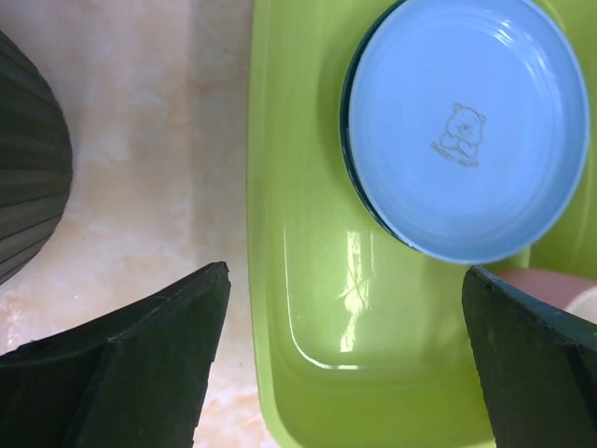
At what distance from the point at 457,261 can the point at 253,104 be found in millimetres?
183

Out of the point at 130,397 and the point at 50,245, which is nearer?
the point at 130,397

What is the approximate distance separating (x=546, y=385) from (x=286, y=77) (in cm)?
24.9

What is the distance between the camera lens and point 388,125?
0.940 ft

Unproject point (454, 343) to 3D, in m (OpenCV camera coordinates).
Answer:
(0.136, 0.104, 0.337)

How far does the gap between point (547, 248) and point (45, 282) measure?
1.229 feet

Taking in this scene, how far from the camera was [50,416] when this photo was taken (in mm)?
65

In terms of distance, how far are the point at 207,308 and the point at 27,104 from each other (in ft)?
0.526

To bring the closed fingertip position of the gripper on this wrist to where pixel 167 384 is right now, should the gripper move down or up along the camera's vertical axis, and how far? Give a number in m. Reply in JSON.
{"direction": "down", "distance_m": 0.021}

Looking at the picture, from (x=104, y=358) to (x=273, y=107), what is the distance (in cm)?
22.7

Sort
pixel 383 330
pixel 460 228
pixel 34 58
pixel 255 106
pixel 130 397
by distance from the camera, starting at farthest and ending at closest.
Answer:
pixel 383 330 → pixel 460 228 → pixel 34 58 → pixel 255 106 → pixel 130 397

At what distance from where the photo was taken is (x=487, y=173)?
307mm

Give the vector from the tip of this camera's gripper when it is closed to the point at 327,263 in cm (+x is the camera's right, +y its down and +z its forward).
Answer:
(0.7, 1.1, 15.7)

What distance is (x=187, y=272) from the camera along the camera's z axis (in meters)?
0.289

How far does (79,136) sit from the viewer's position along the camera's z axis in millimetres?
266

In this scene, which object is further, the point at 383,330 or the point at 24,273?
the point at 383,330

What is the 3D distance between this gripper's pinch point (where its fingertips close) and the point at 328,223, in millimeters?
155

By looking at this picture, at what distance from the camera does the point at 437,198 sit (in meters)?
0.301

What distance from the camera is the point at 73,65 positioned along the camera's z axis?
261 millimetres

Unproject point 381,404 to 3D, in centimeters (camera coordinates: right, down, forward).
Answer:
(6.1, 13.4, 29.2)

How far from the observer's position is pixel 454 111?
0.297 metres

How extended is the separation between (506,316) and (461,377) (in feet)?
0.839

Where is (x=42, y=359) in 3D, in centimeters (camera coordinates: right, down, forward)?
(-4.1, 2.2, 7.0)

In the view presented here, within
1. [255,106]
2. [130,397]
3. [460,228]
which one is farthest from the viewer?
[460,228]

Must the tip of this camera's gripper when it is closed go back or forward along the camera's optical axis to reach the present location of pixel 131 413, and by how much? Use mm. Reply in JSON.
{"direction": "back", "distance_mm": 61}

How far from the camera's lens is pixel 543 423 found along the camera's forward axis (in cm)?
8.3

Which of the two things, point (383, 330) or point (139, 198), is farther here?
point (383, 330)
